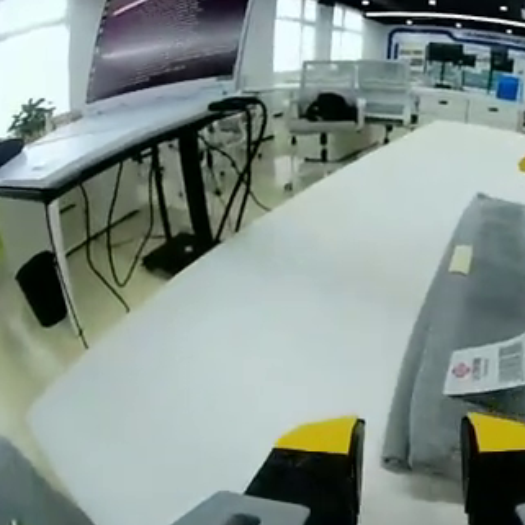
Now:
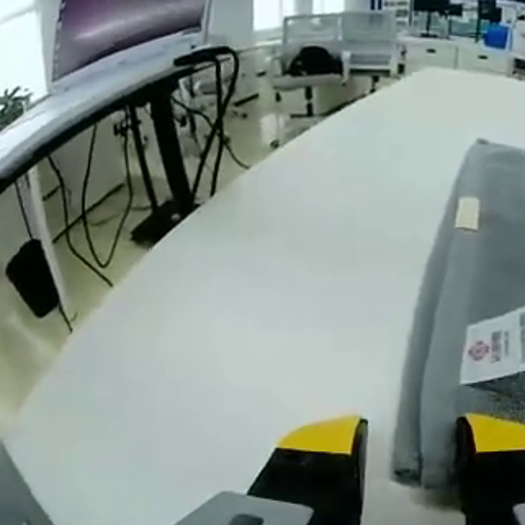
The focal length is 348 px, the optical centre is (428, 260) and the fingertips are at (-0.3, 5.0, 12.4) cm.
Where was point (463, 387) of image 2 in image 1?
[446, 398]
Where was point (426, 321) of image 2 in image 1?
[418, 344]
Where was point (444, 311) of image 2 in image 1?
[434, 338]
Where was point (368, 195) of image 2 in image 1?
[378, 239]
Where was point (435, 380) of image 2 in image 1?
[425, 390]
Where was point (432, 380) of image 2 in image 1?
[422, 389]
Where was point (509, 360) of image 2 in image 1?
[487, 380]
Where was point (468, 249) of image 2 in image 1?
[458, 289]
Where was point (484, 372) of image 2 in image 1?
[465, 387]
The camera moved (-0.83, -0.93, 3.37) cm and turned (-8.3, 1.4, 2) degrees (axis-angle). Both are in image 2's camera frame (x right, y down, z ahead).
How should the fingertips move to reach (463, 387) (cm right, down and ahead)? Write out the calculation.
Match in image 1: (446, 398)
Lens distortion: small
Without the rotation = (446, 398) rotated by (8.3, -1.4, -2) degrees = (441, 342)
Parallax in y = 342 - 387 = -45 px
Pixels from centre = 342 - 260 = 82 px
Depth = (focal length × move down - pixels from centre × move ahead) / parallax = (348 × (-0.93) - 82 × 3.37) / (-45) = (-323.64 - 276.34) / (-45) = -599.98 / (-45) = 13.3 cm
Right of the camera ≈ 1.4 cm
Down from the camera ≈ 5.1 cm
Offset = (right, down, depth) - fingertips = (1.4, 5.1, 13.3) - (-0.3, 5.0, 12.4) = (1.7, 0.1, 0.9) cm
Between the fingers? maybe
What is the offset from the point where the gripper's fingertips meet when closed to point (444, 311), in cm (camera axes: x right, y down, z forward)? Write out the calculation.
Match in image 1: (434, 338)
Lens distortion: small
Without the rotation = (434, 338) rotated by (8.3, -1.4, -2) degrees = (427, 286)
Parallax in y = 286 - 311 = -25 px
Pixels from centre = 286 - 260 = 26 px
Depth = (focal length × move down - pixels from centre × move ahead) / parallax = (348 × (-0.93) - 26 × 3.37) / (-25) = (-323.64 - 87.62) / (-25) = -411.26 / (-25) = 16.5 cm
Right of the camera = (x - centre x) × depth / focal length = (444 - 428) × 16.5 / 348 = 0.8 cm
Down from the camera = (y - centre y) × depth / focal length = (311 - 260) × 16.5 / 348 = 2.4 cm
Offset = (right, down, depth) - fingertips = (0.8, 2.4, 16.5) - (-0.3, 5.0, 12.4) = (1.1, -2.6, 4.1) cm
Between the fingers? no
